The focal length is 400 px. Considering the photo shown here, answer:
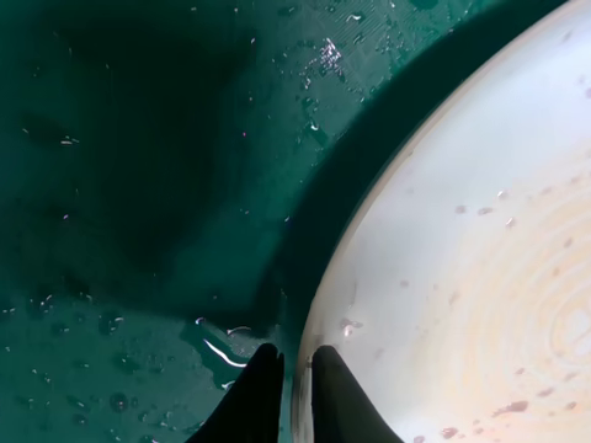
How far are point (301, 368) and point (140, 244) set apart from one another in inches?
2.04

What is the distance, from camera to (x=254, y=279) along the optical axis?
9.9 centimetres

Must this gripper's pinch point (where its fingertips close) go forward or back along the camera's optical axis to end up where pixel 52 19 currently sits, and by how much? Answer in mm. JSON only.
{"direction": "back", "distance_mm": 20}

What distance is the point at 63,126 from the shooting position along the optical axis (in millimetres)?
81

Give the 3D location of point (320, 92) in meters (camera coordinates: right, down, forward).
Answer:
(0.005, -0.028, 0.086)

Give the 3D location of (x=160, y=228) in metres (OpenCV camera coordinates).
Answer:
(-0.031, 0.002, 0.091)

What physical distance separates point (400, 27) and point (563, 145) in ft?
0.159

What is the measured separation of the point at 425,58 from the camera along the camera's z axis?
0.278 ft

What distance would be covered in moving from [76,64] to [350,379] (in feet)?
0.263

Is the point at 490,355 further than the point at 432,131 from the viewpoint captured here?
Yes

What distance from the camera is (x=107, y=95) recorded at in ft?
0.264

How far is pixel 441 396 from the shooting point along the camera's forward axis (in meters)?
0.113

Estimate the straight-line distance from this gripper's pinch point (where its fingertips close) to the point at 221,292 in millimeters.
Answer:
25

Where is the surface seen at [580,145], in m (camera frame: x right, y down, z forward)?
(0.068, -0.018, 0.095)

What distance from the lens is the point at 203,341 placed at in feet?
0.338

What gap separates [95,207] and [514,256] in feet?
0.332

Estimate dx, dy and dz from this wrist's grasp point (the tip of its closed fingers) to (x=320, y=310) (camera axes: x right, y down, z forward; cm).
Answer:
(0.7, -1.2, 0.2)

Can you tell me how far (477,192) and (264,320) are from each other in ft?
0.200

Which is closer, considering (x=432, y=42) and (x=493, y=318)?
(x=432, y=42)

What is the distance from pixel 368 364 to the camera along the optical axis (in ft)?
0.341

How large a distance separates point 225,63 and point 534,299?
0.324 feet

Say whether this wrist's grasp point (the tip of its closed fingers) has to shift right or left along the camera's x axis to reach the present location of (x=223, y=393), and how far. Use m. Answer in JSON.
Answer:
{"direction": "left", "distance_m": 0.019}

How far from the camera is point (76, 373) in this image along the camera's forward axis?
0.101m

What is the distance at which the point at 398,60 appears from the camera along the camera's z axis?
0.277 feet

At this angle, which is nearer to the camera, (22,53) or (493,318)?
(22,53)
